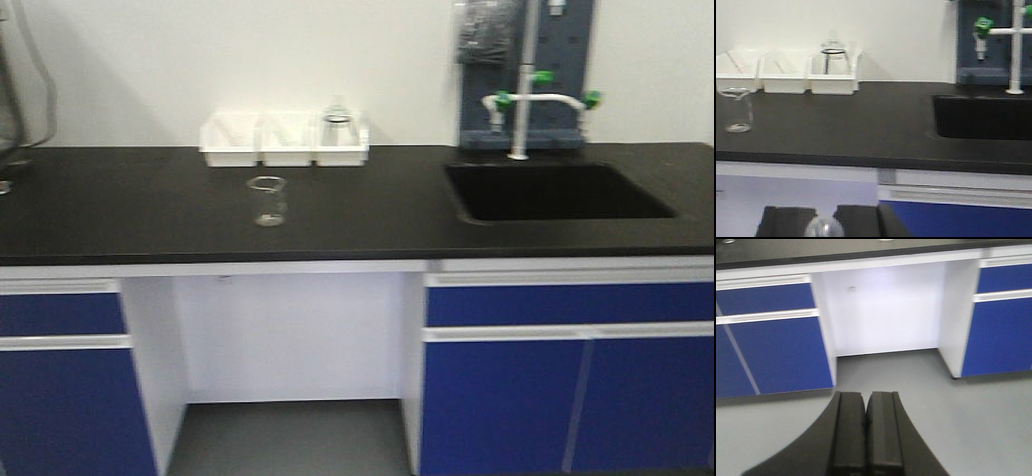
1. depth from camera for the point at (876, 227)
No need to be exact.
0.1 m.
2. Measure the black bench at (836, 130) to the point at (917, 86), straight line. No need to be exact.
0.5 m.
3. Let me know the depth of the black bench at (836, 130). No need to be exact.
1.1 m.
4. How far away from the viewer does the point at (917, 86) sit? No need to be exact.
1.6 m.
